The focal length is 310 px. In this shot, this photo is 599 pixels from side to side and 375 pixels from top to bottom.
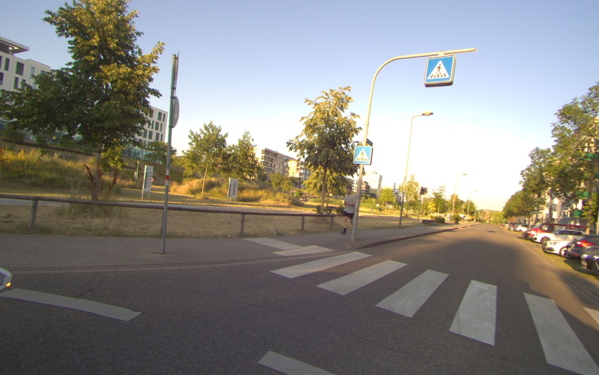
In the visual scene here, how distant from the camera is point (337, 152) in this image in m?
14.9

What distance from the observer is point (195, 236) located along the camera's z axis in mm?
8668

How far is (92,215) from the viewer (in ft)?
28.8

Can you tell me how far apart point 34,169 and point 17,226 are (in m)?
14.5

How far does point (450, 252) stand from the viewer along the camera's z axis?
40.5 ft

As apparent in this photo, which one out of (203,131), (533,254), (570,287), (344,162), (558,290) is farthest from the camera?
(203,131)

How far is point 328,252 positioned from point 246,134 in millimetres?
30528

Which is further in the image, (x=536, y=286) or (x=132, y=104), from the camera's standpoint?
(x=132, y=104)

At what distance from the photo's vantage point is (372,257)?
857 centimetres

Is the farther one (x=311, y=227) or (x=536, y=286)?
(x=311, y=227)

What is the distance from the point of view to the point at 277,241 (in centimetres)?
918

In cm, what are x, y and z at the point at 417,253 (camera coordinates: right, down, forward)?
(411, 194, 1084)

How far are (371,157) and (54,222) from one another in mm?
9390

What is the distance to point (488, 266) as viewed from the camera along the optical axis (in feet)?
33.5

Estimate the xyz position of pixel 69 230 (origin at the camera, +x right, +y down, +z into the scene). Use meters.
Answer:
(-5.28, 0.77, 7.03)

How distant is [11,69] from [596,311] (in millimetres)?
102143

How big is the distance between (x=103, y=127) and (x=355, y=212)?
879 cm

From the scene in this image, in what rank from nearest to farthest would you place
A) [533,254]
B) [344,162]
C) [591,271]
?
[591,271]
[344,162]
[533,254]

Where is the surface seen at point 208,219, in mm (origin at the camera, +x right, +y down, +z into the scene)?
(-3951, 960, 13238)

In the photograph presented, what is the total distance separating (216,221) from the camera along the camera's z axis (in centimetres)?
1277

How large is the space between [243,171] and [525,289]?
3059 cm

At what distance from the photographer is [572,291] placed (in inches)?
311

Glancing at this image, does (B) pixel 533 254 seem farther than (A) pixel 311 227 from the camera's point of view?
Yes
